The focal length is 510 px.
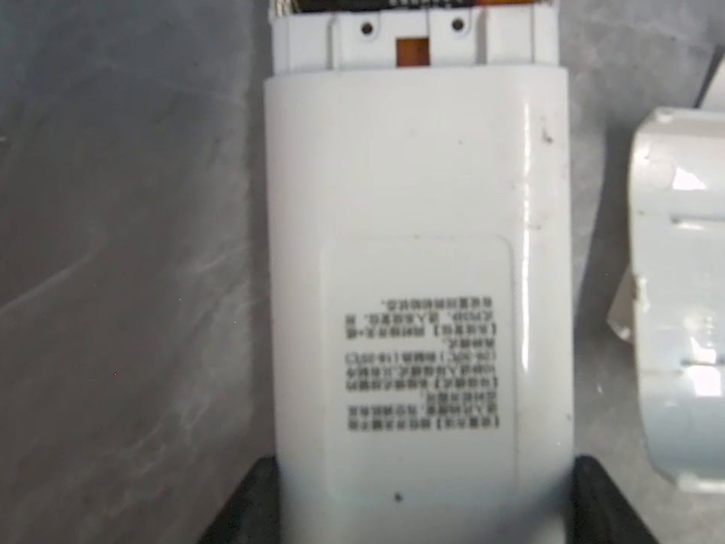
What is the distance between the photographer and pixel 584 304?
0.323 ft

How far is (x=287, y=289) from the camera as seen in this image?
0.302 feet

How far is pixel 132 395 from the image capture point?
0.397 feet

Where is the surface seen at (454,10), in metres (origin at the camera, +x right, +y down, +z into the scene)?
(0.016, -0.042, 0.082)

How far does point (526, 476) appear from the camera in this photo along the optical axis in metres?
0.089

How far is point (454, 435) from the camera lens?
0.294 feet

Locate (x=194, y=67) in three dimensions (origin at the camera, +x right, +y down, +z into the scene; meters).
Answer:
(-0.035, -0.041, 0.108)

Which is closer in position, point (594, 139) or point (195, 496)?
point (594, 139)

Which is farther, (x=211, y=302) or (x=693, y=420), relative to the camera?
(x=211, y=302)

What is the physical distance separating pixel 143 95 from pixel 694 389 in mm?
119

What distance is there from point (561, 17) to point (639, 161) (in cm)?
3.0

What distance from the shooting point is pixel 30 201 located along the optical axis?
0.120 m

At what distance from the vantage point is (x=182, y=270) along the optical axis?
0.114m

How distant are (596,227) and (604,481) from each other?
42mm

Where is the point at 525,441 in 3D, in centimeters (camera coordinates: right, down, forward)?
(2.8, 2.6, 8.8)

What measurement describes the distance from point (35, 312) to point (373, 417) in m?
0.081

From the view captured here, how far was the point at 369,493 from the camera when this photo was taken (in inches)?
3.66

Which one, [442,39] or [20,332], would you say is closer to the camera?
[442,39]

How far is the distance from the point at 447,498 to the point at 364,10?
0.264 feet

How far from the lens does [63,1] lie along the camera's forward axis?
0.367ft
